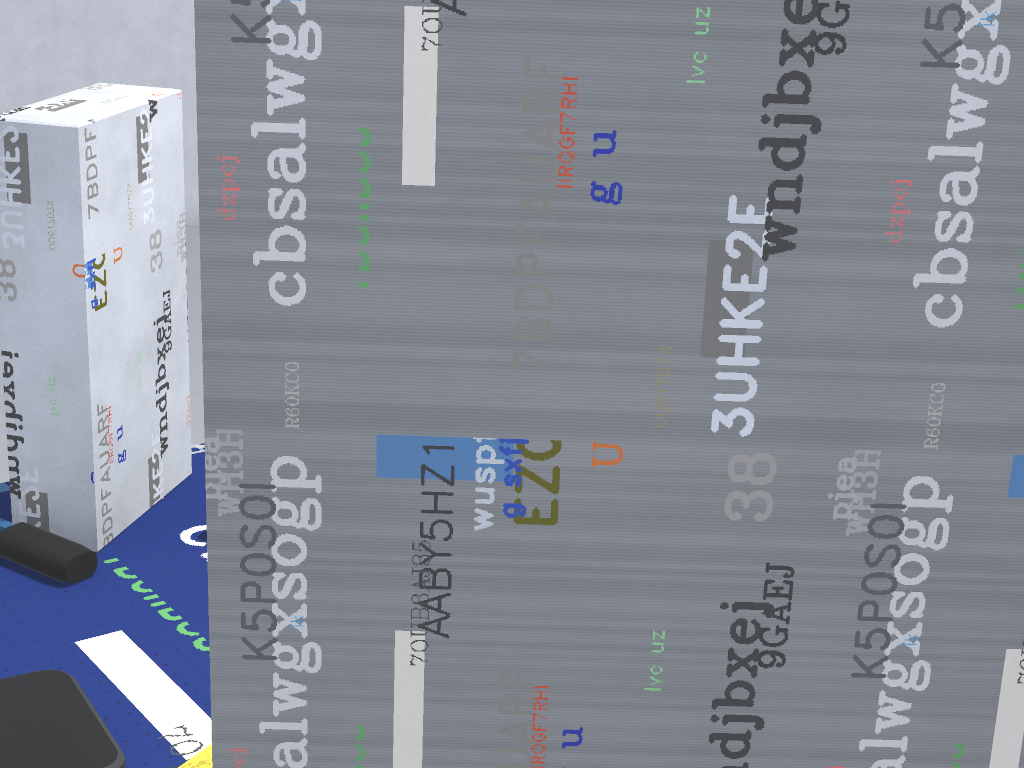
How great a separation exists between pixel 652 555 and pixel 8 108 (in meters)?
3.98

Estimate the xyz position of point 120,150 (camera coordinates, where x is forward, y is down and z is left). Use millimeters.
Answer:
(672, -91, 152)

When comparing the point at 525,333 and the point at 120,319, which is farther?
the point at 120,319

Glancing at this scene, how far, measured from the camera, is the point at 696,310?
0.28 meters

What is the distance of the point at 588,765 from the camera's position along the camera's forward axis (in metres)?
0.31

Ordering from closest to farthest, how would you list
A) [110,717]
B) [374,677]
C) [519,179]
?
[519,179] → [374,677] → [110,717]

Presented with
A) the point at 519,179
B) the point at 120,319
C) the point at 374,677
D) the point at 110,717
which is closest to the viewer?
the point at 519,179

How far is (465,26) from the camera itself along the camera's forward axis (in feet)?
0.88

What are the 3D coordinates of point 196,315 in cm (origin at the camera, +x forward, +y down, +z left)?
(340.7, -13.5, 62.3)

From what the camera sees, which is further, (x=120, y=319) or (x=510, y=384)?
(x=120, y=319)

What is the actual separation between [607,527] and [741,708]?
4.3 centimetres

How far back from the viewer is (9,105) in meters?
4.03

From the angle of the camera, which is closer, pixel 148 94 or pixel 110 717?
pixel 110 717

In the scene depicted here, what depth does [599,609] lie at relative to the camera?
302 millimetres

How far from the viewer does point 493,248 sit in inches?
11.04

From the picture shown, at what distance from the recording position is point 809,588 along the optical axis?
30.1cm

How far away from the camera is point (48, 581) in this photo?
0.67 metres

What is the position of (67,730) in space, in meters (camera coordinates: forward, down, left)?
(0.550, 0.110, 0.141)

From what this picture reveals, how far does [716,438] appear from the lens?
0.29 meters

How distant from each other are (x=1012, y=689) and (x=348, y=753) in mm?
119

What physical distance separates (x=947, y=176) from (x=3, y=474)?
2.48 m

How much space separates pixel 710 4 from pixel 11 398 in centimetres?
47.6

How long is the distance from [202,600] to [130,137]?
183 mm
